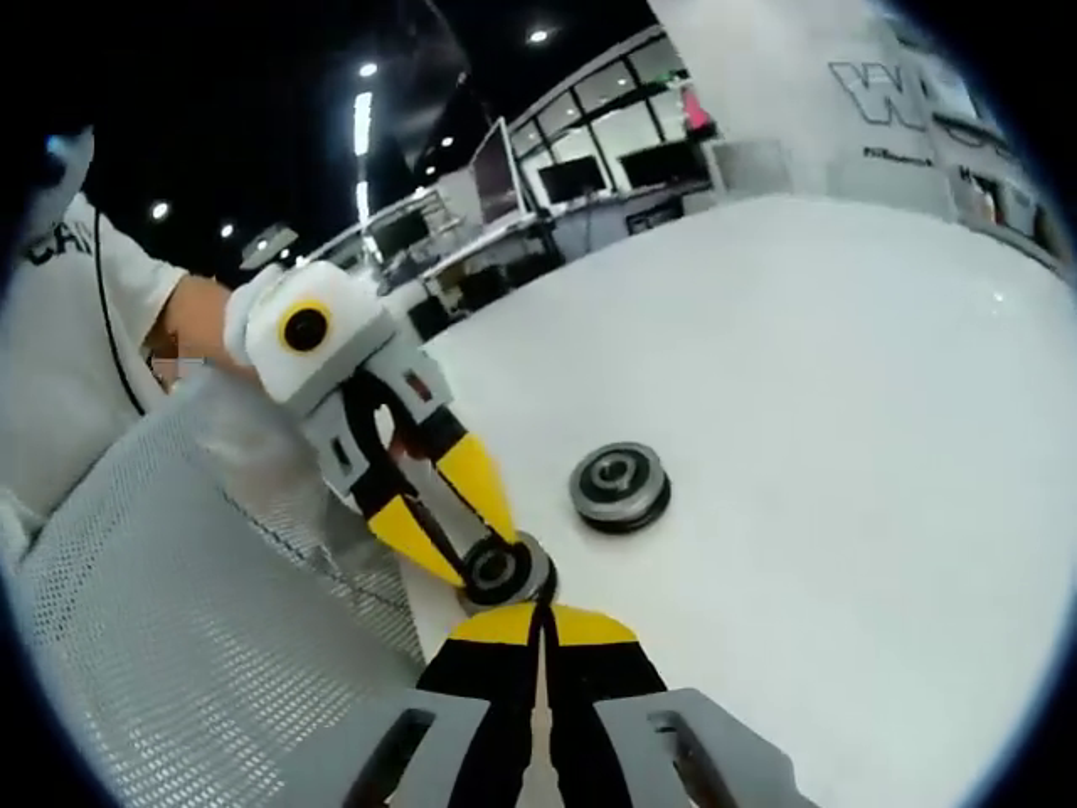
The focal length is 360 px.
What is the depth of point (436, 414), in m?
0.156
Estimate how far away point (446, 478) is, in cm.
14.3
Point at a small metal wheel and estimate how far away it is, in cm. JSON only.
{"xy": [618, 487], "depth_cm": 14.1}
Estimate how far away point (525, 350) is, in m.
0.350
